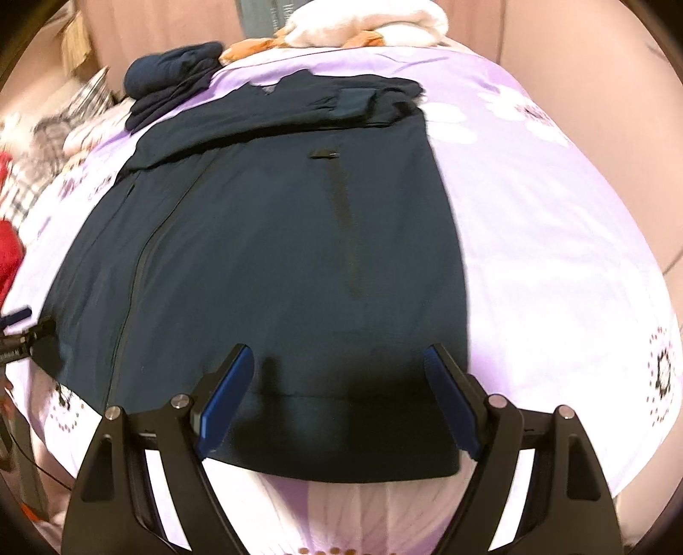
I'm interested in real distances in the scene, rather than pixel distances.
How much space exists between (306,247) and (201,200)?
13.2cm

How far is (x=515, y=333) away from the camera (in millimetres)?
141

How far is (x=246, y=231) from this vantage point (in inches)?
7.22

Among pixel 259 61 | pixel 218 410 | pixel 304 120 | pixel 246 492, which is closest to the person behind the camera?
pixel 218 410

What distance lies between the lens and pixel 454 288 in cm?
15.2

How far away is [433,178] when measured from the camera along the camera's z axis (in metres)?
0.206

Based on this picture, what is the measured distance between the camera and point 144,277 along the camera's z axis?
16.8 centimetres

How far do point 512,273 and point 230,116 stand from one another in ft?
1.322

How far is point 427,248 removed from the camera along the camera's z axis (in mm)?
168

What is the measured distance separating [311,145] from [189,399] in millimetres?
261

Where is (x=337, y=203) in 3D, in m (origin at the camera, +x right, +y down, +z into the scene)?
(-0.004, -0.057, 0.192)

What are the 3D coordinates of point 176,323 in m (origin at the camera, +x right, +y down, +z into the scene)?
(-0.109, 0.029, 0.145)

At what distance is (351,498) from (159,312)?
16.7 centimetres

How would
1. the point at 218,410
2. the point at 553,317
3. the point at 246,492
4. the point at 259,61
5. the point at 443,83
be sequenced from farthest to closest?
the point at 259,61 → the point at 443,83 → the point at 553,317 → the point at 246,492 → the point at 218,410

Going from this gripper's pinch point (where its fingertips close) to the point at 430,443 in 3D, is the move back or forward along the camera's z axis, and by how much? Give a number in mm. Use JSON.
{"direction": "back", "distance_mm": 24}

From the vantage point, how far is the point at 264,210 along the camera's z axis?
7.64 inches

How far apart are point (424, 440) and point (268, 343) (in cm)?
9.7

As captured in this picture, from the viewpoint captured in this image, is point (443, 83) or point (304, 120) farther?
point (443, 83)

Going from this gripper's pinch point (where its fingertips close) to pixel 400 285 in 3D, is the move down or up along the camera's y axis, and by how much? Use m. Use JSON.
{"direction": "up", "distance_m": 0.032}

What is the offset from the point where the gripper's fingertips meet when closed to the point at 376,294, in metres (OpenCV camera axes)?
(0.019, -0.028, 0.021)

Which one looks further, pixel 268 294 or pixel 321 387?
pixel 268 294

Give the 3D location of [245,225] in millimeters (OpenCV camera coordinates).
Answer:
(-73, -41, 187)

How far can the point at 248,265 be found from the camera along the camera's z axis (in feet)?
0.543

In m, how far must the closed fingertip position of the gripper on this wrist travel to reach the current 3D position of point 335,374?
0.013

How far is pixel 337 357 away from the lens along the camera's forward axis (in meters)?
0.131

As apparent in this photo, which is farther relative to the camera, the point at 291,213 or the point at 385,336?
the point at 291,213

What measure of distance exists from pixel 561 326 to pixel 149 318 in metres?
0.300
